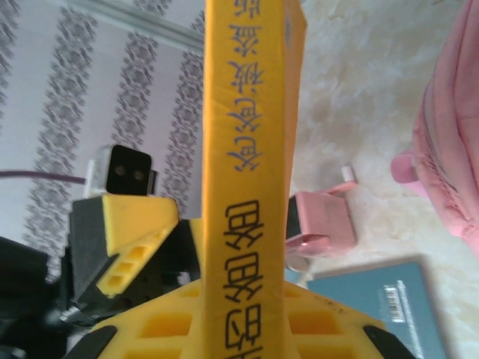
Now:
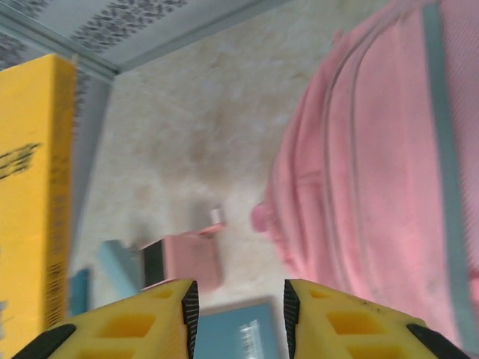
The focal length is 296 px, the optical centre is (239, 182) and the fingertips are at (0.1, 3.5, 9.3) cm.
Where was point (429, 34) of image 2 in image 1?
out of view
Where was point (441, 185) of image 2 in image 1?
out of view
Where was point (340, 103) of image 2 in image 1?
out of view
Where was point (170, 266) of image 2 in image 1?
[304, 221]
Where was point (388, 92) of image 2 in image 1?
out of view
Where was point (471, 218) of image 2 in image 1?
out of view
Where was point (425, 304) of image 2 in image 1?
out of view
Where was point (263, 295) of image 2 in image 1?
[410, 253]
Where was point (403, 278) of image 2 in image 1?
out of view
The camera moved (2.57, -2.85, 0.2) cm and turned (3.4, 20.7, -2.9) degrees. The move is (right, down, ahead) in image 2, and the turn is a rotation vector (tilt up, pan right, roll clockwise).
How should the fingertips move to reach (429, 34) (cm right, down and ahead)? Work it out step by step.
Match in image 1: out of view, so can't triangulate
Depth by eye ≈ 19.5 cm
Right of the camera ≈ 12.7 cm
Down from the camera ≈ -9.9 cm
Offset = (right, down, depth) - fingertips = (12.7, -9.9, 19.5) - (0.1, 3.5, 9.3) = (12.6, -13.4, 10.2) cm
Between the fingers? no
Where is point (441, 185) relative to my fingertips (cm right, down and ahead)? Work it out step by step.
Match in image 1: out of view, so can't triangulate
Depth by eye ≈ 17.7 cm
Right of the camera = (x - centre x) * depth / focal length = (441 - 239) * 17.7 / 296 = 12.1 cm
Down from the camera = (y - centre y) * depth / focal length = (185 - 182) * 17.7 / 296 = 0.2 cm
Offset = (right, down, depth) - fingertips = (12.1, 0.2, 17.7) - (0.1, 3.5, 9.3) = (12.0, -3.3, 8.4) cm
Between the fingers? no
